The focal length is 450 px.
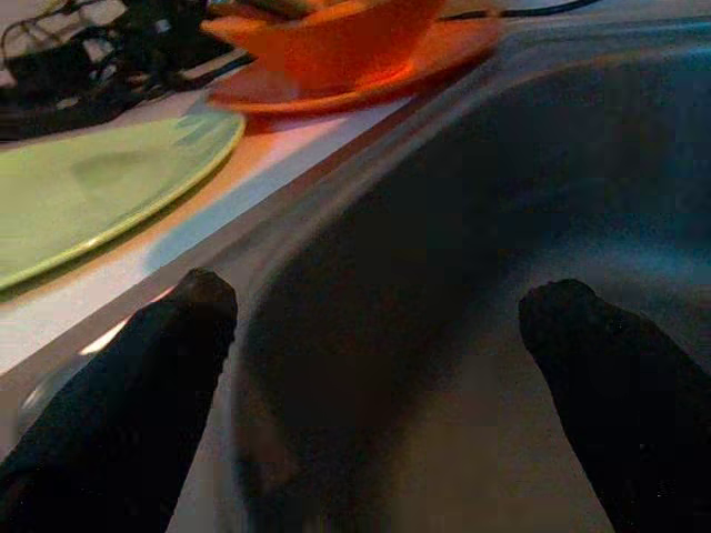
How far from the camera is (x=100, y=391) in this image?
0.061 meters

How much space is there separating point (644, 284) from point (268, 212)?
28.1cm

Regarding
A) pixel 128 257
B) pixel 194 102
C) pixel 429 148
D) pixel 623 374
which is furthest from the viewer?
pixel 194 102

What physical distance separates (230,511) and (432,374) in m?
0.200

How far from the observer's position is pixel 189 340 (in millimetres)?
79

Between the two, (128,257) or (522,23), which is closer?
(128,257)

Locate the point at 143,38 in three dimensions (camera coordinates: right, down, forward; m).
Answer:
(-0.261, -0.273, 0.556)

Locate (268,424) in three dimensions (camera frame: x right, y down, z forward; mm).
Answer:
(-26, 53, 136)

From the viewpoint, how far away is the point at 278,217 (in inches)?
7.65

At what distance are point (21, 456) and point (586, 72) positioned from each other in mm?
327

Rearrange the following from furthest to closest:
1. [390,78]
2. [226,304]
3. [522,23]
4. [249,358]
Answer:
1. [522,23]
2. [390,78]
3. [249,358]
4. [226,304]

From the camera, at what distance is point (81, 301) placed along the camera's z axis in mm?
173

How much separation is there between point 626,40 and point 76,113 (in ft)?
1.585

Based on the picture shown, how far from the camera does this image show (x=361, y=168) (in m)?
0.220

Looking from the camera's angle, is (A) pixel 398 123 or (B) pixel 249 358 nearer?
(B) pixel 249 358

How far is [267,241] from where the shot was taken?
0.594 feet

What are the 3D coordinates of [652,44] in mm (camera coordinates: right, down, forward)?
(187, -130, 271)

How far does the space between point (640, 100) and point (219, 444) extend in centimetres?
30.9

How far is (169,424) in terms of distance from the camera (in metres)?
0.068

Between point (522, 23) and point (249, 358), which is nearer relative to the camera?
point (249, 358)

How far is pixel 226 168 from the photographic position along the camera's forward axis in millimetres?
257

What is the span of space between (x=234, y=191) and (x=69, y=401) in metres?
0.178

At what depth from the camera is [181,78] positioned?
481mm
